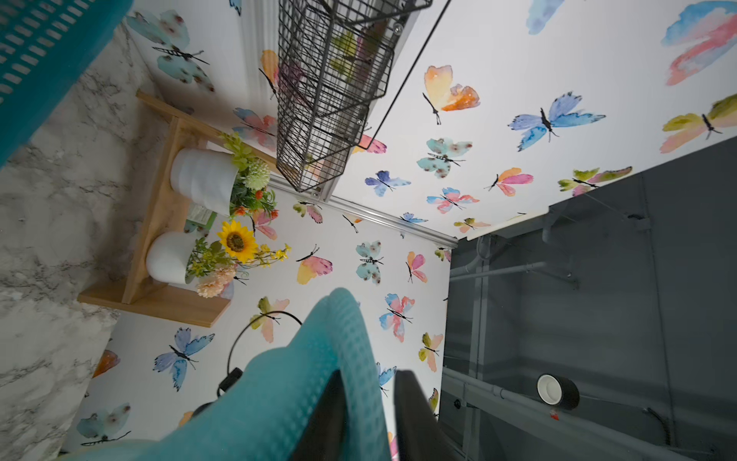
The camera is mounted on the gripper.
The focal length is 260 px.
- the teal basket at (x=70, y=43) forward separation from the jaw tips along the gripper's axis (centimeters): 21.9
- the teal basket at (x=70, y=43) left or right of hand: left
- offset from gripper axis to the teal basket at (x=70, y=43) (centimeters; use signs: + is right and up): -27.2, 12.7
